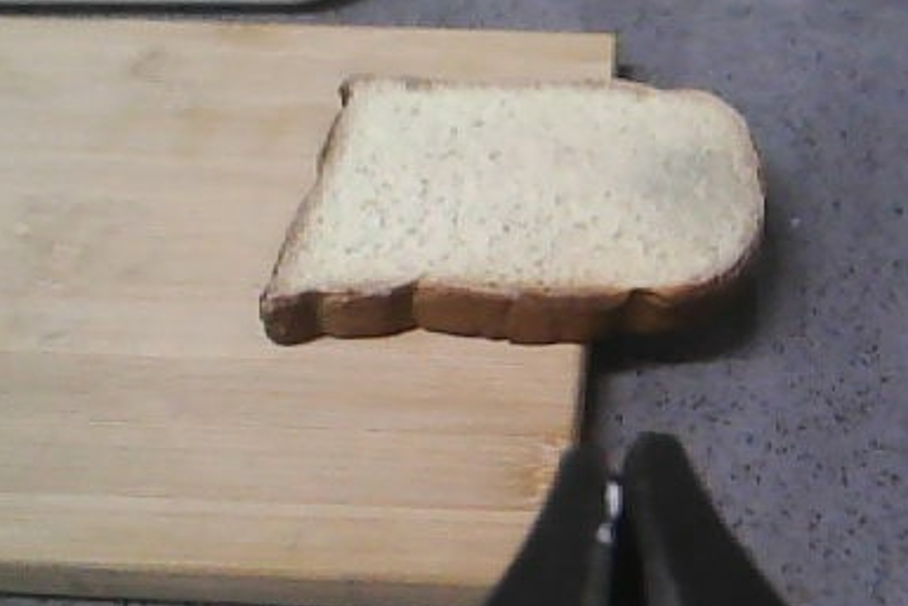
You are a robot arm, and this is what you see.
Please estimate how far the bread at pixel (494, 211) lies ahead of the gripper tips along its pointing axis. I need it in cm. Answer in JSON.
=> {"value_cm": 21.9}
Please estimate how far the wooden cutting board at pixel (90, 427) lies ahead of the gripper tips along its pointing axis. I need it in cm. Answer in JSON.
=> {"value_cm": 16.3}
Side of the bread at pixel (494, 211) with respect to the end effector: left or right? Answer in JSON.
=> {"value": "left"}
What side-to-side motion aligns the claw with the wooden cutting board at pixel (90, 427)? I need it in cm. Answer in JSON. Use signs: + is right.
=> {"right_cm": -13.8}
